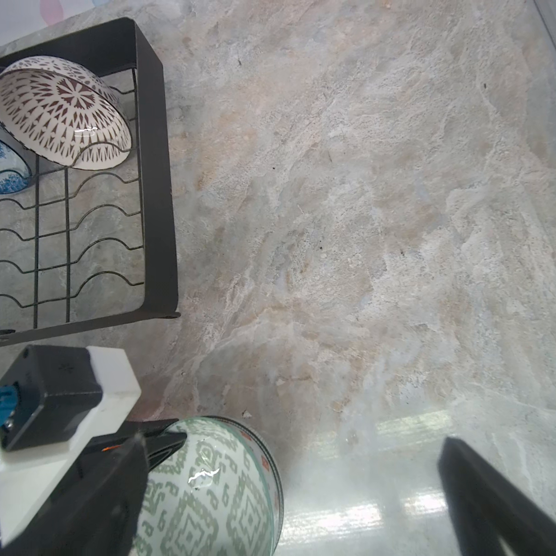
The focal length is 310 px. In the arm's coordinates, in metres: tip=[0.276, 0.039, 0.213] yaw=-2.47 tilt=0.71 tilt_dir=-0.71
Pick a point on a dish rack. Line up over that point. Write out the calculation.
Dish rack: pixel (47, 261)
Going straight down, the gripper lands at: (327, 387)
Error right in the picture ≈ -0.317 m
Error up in the picture ≈ 0.128 m
Picture right, in the arm's axes = (cos(yaw), sin(yaw)) = (cos(-2.47), sin(-2.47)) = (-0.783, -0.622)
Picture up, in the arm's axes = (-sin(yaw), cos(yaw)) = (0.622, -0.783)
Move = error right × picture right + error up × picture up = -0.317 × (-0.783, -0.622) + 0.128 × (0.622, -0.783) = (0.328, 0.097) m
Target = tip + move = (0.276, 0.039) + (0.328, 0.097) = (0.604, 0.136) m
Distance to move = √(0.328² + 0.097²) = 0.342 m
Lined up already (within 0.02 m)? 0.342 ≥ 0.02, so no
